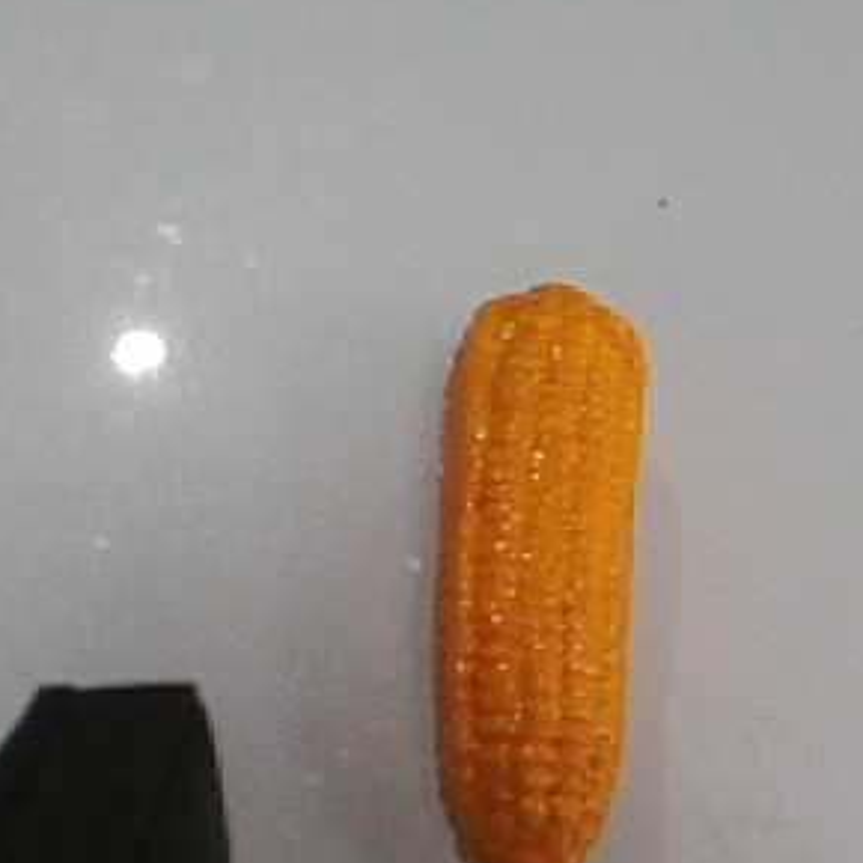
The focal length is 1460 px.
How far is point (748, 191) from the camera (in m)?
0.401
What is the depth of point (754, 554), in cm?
34.8
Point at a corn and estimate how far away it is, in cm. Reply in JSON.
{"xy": [549, 367], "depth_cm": 31.9}
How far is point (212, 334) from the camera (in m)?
0.369
